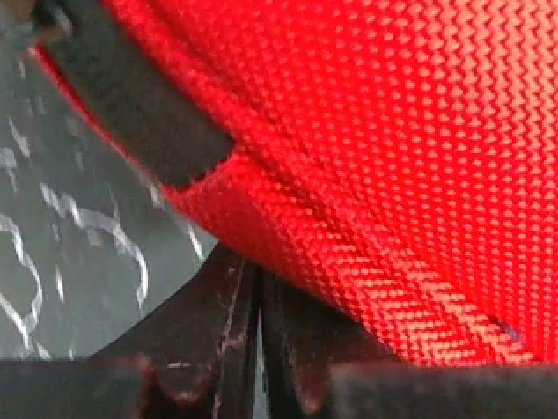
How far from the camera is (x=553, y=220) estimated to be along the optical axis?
0.086 metres

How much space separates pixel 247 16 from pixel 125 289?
0.124m

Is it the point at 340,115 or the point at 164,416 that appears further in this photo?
the point at 340,115

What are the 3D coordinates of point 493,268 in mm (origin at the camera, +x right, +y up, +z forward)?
(28, -7, 90)

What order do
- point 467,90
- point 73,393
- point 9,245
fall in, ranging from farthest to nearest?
1. point 9,245
2. point 467,90
3. point 73,393

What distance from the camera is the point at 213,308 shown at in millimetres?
96

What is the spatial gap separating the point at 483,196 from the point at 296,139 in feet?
0.078

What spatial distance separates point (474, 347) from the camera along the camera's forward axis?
93 mm

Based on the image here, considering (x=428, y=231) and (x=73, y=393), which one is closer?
(x=73, y=393)

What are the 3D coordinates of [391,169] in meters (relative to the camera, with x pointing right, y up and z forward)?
(0.014, 0.005, 0.083)

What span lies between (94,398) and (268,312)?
66mm

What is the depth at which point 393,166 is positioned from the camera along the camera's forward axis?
3.27 inches

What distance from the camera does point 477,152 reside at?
8.1 cm

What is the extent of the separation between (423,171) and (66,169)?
0.110 metres

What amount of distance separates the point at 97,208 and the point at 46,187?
0.044 feet

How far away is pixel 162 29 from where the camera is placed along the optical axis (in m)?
0.079

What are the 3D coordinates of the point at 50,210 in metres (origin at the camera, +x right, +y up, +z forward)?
(-0.057, 0.000, 0.172)

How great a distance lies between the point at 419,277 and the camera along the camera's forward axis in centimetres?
8.9

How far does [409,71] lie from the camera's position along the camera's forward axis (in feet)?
0.251

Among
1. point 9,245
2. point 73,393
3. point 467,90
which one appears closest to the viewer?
point 73,393

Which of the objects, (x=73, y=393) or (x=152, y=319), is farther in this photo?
(x=152, y=319)

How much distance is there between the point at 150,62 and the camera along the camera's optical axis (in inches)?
3.16
